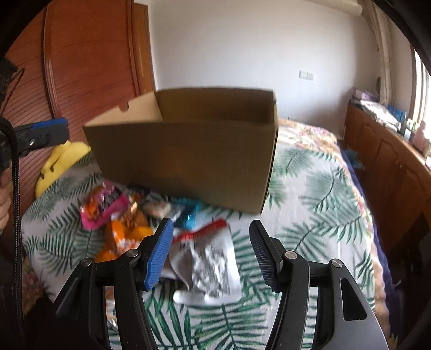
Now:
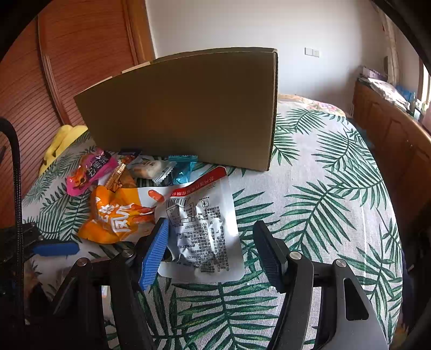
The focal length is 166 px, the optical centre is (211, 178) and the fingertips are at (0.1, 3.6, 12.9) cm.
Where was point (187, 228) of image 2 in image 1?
[199, 266]
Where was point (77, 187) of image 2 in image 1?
[92, 220]
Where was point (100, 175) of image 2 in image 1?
[112, 210]
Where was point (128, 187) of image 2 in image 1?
[143, 226]
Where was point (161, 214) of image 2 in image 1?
[177, 254]
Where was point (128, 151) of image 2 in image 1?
[137, 187]
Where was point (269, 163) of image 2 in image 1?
[262, 209]
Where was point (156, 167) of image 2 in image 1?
[166, 209]
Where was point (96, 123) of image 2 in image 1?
[104, 157]
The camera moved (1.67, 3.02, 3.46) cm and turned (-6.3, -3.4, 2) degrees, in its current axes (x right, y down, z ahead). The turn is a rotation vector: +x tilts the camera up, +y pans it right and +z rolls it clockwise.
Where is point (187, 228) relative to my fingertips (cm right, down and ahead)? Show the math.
Match in image 1: (199, 266)
Lens distortion: large, but it has little effect on this depth
Corrected for the turn = (199, 266) rotated by (6.3, 3.4, -2) degrees = (212, 244)
Parallax in x = 212 - 187 = 25 px
Pixels from centre = 212 - 211 = 1 px
Depth = (focal length · move right - pixels from centre · move ahead) / parallax = (166 · 1.67 - 1 · 3.46) / 25 = (277.22 - 3.46) / 25 = 273.76 / 25 = 11.0 cm
Right of the camera = (x - centre x) · depth / focal length = (187 - 211) · 11.0 / 166 = -1.6 cm
Down from the camera = (y - centre y) · depth / focal length = (228 - 178) · 11.0 / 166 = 3.3 cm
Offset = (right, down, depth) - fingertips = (-1.6, 3.3, 11.0) - (0.1, 3.6, 12.9) = (-1.7, -0.3, -1.9) cm
If I closed now, would that point be between the fingertips? yes
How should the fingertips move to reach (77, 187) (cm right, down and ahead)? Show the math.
Match in image 1: (92, 220)
Lens distortion: too large to triangulate
Depth ≈ 15.7 cm
Right of the camera ≈ -16.5 cm
Down from the camera ≈ 1.1 cm
Offset = (right, down, depth) - fingertips = (-16.5, 1.1, 15.7) - (0.1, 3.6, 12.9) = (-16.6, -2.5, 2.8) cm
If I closed now, would that point be between the fingertips? no
